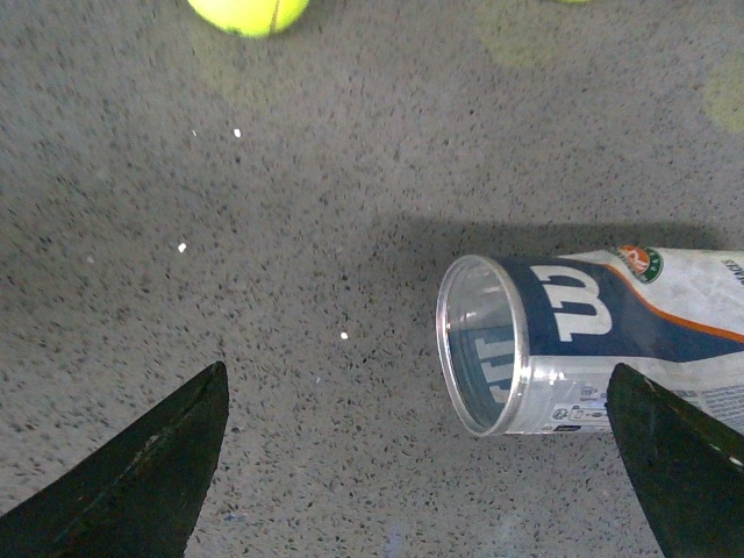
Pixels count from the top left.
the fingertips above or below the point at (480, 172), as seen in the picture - below
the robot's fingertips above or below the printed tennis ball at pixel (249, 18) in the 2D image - below
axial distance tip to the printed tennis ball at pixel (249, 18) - 0.16 m
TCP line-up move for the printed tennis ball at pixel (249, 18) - 0.06 m to the left; 0.07 m up
